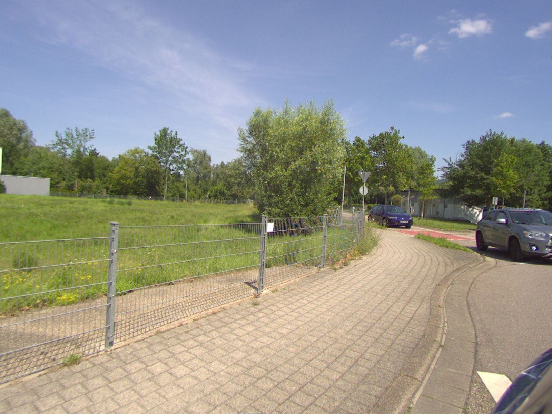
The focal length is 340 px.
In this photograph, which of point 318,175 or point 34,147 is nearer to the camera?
point 318,175

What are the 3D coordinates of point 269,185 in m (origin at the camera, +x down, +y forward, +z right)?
(-1.29, 21.48, -0.39)

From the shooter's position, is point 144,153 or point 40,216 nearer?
point 40,216

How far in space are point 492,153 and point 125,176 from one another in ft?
192

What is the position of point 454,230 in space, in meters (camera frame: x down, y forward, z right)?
(1.38, 21.88, 11.02)

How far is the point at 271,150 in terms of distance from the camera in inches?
691

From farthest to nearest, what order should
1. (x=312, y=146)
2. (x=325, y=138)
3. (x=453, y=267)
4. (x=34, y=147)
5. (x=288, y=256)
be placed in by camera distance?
(x=34, y=147) > (x=312, y=146) > (x=325, y=138) > (x=453, y=267) > (x=288, y=256)

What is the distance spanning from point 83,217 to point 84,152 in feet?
164

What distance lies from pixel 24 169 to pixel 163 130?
27.6 m

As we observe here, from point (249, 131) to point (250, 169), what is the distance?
2.11 meters

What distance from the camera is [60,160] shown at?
61.6m

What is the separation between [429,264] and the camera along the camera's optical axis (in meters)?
8.39

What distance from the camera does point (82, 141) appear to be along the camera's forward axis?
65.5 metres

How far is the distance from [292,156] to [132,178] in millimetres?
54204

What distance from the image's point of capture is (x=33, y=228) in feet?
51.3

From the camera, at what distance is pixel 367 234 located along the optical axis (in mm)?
9637

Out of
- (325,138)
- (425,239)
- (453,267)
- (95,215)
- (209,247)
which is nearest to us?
(453,267)

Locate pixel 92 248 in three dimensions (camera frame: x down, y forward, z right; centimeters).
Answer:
(131, 1096, -603)

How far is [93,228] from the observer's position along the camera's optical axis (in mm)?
17953

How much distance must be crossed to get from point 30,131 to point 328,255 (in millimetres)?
83145

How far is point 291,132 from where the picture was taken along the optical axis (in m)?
17.9

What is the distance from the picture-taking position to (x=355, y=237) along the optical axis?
31.3ft

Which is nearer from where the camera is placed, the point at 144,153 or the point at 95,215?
the point at 95,215
